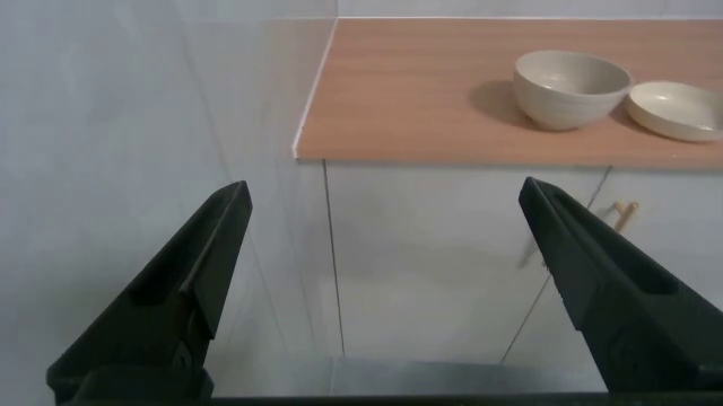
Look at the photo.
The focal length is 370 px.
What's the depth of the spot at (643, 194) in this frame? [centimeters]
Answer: It's 47.8 cm away.
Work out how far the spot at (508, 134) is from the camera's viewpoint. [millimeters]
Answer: It's about 481 mm away.
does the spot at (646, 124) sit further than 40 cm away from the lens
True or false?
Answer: true
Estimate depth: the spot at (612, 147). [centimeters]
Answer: I'd say 46.0 cm.
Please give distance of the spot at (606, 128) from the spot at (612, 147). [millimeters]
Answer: 53 mm
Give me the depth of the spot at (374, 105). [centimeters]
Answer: Approximately 54.8 cm.
